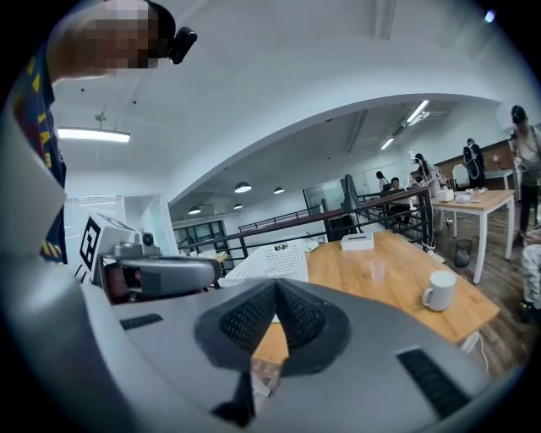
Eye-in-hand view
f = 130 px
<question>Say which is more distant from the camera: the spot at (x=169, y=183) or the spot at (x=175, y=267).</question>
<answer>the spot at (x=169, y=183)</answer>
<question>What's the depth to the spot at (x=329, y=227), in feet? Round it.</question>
<answer>approx. 5 feet</answer>
<question>Depth reading at the spot at (x=210, y=164), in feet? Round it.</question>
<answer>approx. 6 feet</answer>
<question>Is the spot at (x=250, y=134) or is the spot at (x=366, y=206) the farther one from the camera?</question>
<answer>the spot at (x=250, y=134)</answer>
<question>What is the Euclidean distance between the spot at (x=366, y=206) and the spot at (x=210, y=164), in feet? Round it.</question>
<answer>approx. 8 feet</answer>
